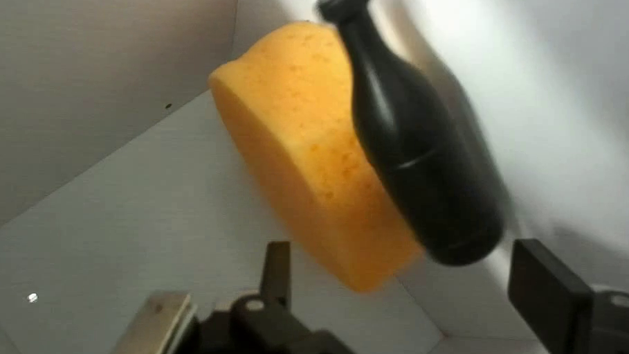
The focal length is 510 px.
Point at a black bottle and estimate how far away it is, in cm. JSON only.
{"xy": [412, 145], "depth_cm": 16.6}
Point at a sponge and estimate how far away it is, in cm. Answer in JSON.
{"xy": [279, 89], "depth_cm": 19.8}
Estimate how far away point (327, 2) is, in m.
0.145
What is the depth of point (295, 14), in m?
0.244
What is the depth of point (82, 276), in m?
0.320
